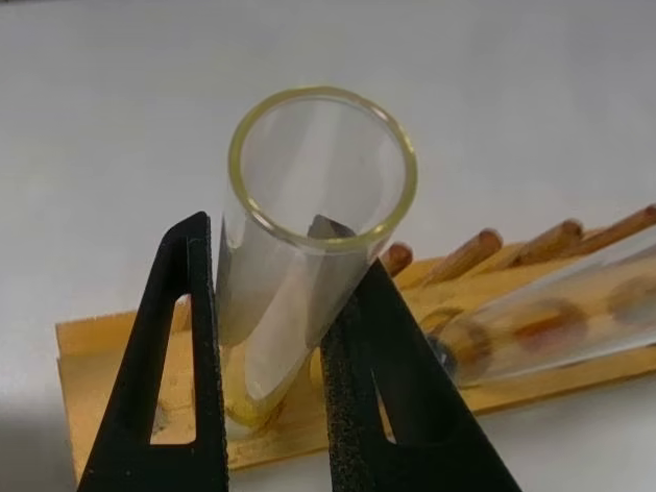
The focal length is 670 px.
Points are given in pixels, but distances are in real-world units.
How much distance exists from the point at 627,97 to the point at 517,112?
2.35 inches

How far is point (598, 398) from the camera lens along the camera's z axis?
0.291 m

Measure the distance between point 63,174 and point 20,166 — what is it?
1.8cm

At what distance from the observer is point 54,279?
244 mm

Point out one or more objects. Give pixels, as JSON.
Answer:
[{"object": "rack", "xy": [95, 369]}, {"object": "yellow tube", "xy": [264, 327]}]

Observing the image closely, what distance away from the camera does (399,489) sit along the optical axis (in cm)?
7.7

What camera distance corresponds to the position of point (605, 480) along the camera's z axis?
27.8 cm

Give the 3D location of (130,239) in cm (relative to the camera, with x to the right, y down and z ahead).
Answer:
(-7.8, -0.3, 25.8)

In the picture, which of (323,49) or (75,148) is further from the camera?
(323,49)

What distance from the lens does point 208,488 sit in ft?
0.245

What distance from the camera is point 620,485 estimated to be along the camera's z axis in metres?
0.279

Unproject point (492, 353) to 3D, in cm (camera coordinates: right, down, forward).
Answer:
(4.2, 2.8, 18.4)

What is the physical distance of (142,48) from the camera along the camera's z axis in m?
0.293

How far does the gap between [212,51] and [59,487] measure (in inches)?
7.68

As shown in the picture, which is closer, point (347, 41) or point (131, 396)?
point (131, 396)

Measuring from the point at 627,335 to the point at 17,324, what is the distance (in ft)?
0.650

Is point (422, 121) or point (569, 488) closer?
point (569, 488)

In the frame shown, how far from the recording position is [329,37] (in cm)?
32.3
